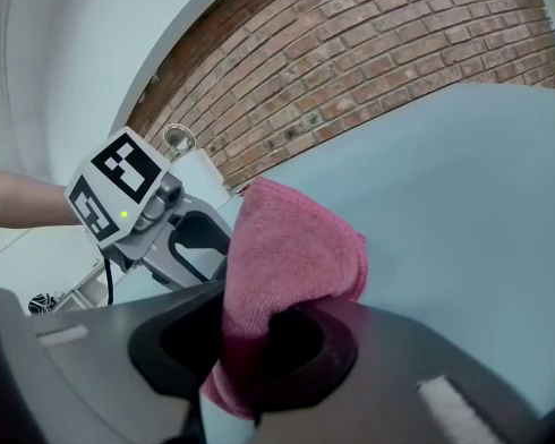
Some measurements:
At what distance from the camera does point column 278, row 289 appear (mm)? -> 81
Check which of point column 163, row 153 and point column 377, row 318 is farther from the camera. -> point column 163, row 153
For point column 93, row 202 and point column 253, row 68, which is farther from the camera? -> point column 253, row 68
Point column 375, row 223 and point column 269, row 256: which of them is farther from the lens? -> point column 375, row 223
